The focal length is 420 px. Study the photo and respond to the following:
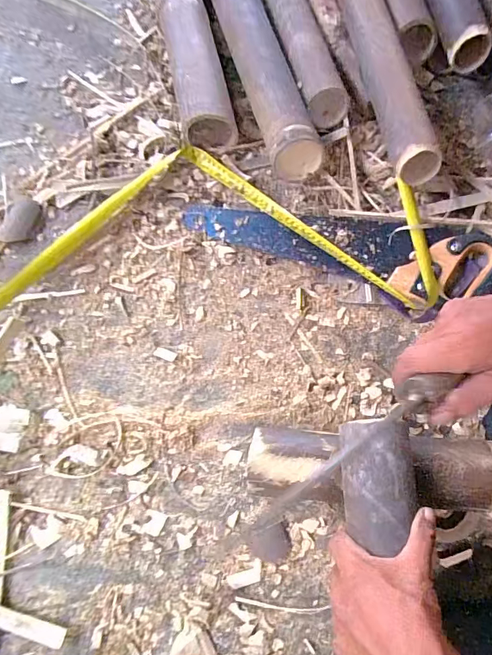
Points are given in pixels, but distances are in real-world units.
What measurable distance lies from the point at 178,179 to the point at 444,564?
0.640m

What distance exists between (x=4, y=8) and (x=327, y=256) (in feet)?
2.395

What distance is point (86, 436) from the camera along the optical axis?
0.554 meters

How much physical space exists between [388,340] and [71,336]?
42.3cm

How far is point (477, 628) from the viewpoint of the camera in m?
0.378

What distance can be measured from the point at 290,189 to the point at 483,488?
490 mm

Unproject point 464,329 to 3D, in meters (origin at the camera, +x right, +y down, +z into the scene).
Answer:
(0.162, 0.003, 0.276)

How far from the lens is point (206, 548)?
1.568ft

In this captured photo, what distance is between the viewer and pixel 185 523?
0.493m

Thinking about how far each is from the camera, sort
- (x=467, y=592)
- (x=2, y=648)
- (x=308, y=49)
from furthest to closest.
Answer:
(x=308, y=49)
(x=2, y=648)
(x=467, y=592)

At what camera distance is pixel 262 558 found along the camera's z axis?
0.462 m

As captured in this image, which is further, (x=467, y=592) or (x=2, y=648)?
(x=2, y=648)

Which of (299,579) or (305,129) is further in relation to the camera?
(305,129)

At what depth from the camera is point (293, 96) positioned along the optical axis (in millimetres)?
633

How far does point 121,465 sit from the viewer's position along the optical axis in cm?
53.4

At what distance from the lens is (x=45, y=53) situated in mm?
824

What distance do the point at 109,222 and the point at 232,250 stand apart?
18.1cm

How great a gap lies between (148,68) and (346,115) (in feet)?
1.126

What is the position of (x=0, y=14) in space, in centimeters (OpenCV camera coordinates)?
(-38.1, -51.1, 87.1)

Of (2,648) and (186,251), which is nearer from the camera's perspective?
(2,648)

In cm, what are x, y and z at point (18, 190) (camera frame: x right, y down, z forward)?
(-30.3, -18.4, 70.9)

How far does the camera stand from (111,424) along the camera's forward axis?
553 millimetres

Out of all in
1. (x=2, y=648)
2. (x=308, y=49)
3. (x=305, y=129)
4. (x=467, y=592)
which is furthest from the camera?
(x=308, y=49)
